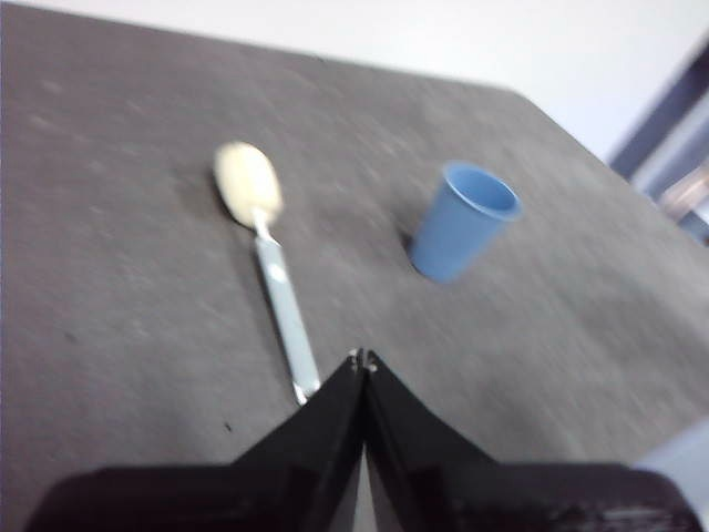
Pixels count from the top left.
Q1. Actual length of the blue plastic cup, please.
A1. approximately 12.4 centimeters

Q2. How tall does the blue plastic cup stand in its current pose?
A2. approximately 10.7 centimeters

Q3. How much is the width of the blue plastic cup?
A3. approximately 7.0 centimeters

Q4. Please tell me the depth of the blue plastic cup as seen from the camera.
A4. approximately 46.7 centimeters

